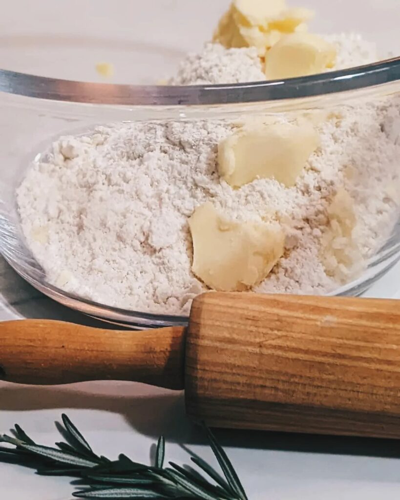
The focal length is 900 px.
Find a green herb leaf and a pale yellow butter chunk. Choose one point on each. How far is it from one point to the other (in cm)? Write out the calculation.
Green herb leaf: at (58, 456), depth ≈ 37.5 cm
Pale yellow butter chunk: at (266, 153), depth ≈ 41.6 cm
Gap in the image plane ≈ 15.8 cm
Depth gap = 41.6 - 37.5 = 4.1 cm
Total distance = sqrt(gap in the image plane^2 + depth gap^2) = sqrt(15.8^2 + 4.1^2) = 16.3 cm
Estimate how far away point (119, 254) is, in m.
0.434
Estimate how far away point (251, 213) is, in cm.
42.2
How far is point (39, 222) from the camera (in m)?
0.456
